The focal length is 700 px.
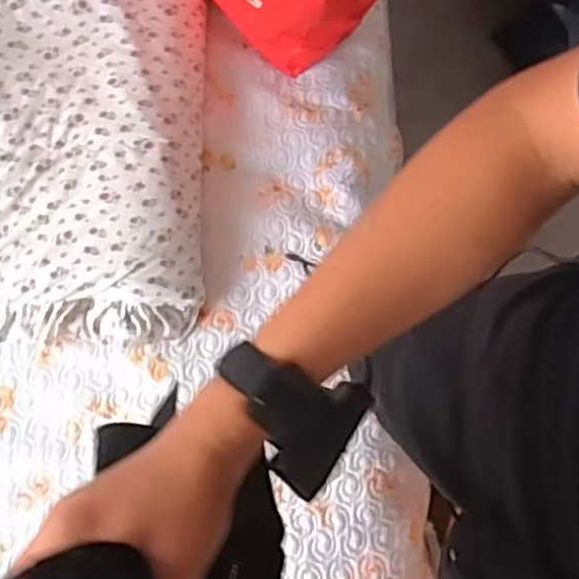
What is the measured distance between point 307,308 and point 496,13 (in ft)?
4.429

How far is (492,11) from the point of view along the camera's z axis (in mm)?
1501

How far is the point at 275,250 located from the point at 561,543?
59.4 centimetres

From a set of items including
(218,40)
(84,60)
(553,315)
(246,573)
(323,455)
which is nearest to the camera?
(323,455)

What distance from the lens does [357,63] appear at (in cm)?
102.3

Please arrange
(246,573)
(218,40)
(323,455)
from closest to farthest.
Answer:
(323,455) < (246,573) < (218,40)

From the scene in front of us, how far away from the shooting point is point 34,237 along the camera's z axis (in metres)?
0.869

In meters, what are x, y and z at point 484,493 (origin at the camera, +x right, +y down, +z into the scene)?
(0.133, 0.137, 0.526)

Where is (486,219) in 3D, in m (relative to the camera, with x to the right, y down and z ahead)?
(0.103, -0.039, 0.380)

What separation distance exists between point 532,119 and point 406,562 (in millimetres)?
746

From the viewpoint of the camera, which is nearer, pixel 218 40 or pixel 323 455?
pixel 323 455

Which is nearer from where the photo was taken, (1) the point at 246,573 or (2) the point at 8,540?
(1) the point at 246,573

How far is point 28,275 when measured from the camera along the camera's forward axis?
33.99 inches

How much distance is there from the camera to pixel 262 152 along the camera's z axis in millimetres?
989

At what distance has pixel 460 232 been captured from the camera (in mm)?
381

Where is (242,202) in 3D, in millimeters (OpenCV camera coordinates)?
(-67, -125, 977)

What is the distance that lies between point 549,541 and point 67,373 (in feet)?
2.181

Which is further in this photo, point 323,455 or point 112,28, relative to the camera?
point 112,28

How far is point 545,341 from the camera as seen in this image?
0.480 meters

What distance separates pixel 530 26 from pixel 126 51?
0.826 metres

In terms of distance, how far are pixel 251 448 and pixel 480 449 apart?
0.694 feet

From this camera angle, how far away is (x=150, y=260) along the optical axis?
88.1 centimetres

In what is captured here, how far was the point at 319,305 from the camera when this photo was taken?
1.264 feet
